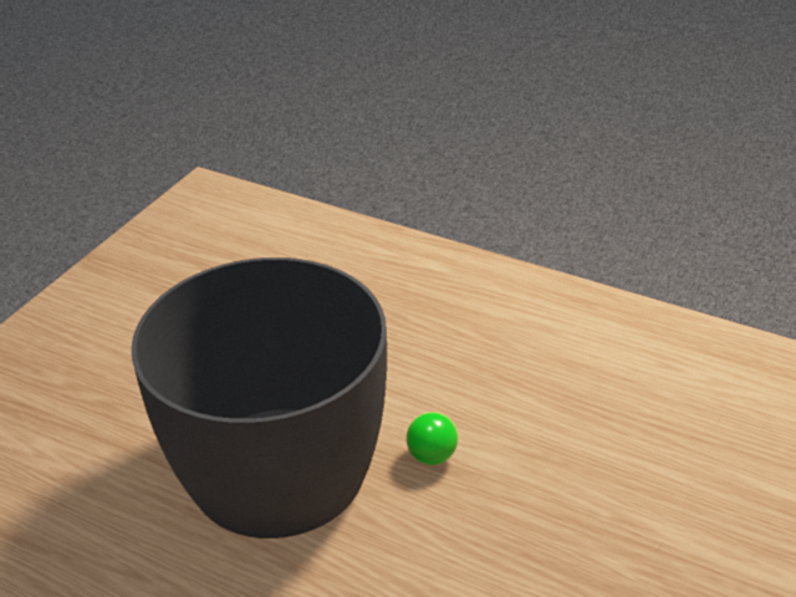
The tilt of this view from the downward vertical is 52°.
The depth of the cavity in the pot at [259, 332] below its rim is 14.5 cm.
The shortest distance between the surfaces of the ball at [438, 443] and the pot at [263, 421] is 2.6 cm.
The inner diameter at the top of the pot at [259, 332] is 18.1 cm.
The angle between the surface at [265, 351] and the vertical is 11°.
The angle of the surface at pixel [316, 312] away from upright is 5°.
